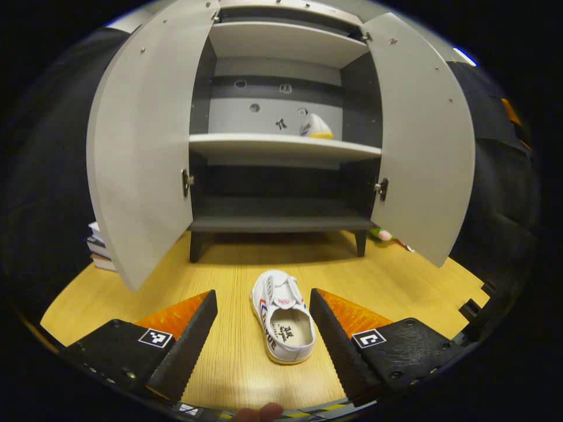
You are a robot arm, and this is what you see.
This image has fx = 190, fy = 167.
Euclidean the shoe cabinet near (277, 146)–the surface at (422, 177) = 0.352 m.
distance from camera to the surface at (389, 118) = 0.386 m.
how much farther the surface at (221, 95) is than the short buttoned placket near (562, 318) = No short buttoned placket visible.
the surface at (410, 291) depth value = 0.344 m.
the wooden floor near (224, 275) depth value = 0.415 m.
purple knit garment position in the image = No purple knit garment in this image.
